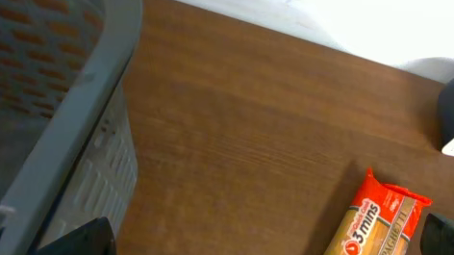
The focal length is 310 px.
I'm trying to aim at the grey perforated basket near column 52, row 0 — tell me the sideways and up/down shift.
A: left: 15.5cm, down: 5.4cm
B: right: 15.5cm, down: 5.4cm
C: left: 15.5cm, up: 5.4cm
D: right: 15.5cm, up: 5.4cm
C
